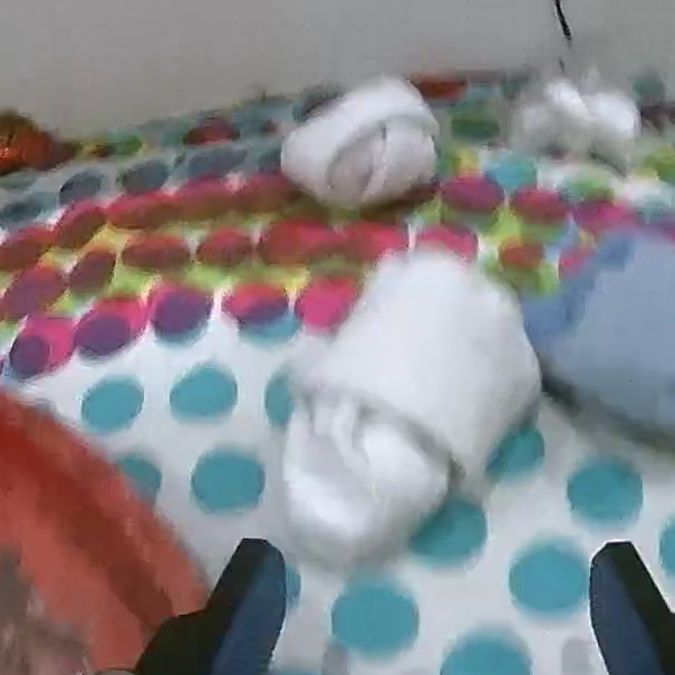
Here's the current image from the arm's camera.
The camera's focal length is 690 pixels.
Prompt: How wide is the knotted white sock seen at <364, 142> from the gripper's point of view in inches? Use a full sentence.
Response: A gripper closing on the knotted white sock seen at <364, 142> needs an opening of about 2.4 inches.

Prompt: distance from camera to the crumpled plastic wrap in inches? Use a full sentence.
Response: The depth of the crumpled plastic wrap is 10.9 inches.

Prompt: Say which is more distant from the camera: the knotted white sock seen at <364, 142> or the grey-blue sock seen at <659, 337>. Use a full sentence.
Response: Checking the knotted white sock seen at <364, 142> against the grey-blue sock seen at <659, 337>, the farther from the camera turns out to be the knotted white sock.

